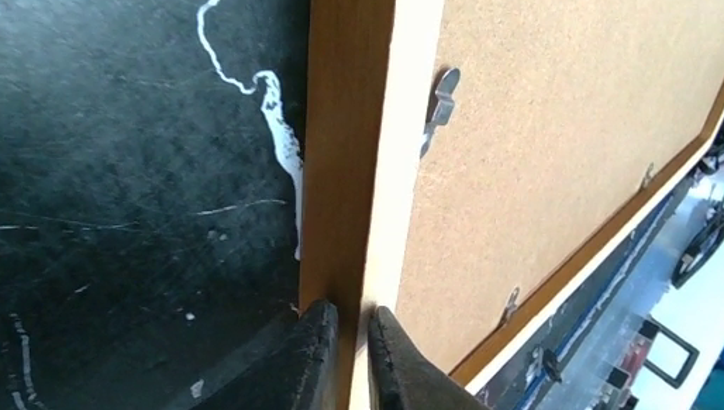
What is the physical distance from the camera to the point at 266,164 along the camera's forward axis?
12.5 cm

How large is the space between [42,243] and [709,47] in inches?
16.59

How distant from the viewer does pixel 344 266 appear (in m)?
0.136

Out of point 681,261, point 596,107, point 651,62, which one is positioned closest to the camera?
point 596,107

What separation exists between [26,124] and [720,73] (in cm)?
51.5

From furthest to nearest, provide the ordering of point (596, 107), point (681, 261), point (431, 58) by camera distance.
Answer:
point (681, 261)
point (596, 107)
point (431, 58)

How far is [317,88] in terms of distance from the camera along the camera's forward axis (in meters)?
0.121

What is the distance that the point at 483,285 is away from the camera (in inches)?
9.59

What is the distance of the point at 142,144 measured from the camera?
0.327ft

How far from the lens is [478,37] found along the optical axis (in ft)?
0.522

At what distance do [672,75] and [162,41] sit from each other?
1.088 ft

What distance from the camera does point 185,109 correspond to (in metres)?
0.103

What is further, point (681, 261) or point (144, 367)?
point (681, 261)

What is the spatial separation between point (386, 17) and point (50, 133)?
5.6 cm

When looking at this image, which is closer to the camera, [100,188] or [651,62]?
[100,188]

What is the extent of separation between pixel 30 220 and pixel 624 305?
2.264ft

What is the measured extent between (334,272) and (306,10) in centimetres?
5.7

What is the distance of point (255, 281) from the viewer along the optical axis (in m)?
0.138

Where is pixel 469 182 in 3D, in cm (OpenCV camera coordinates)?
(3.4, -0.7, 19.4)

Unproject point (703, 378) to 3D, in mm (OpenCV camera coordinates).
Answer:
(1346, 682, 2349)

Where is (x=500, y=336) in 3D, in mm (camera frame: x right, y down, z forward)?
(64, 61, 280)

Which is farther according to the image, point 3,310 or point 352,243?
point 352,243

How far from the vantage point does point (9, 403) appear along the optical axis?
100 mm
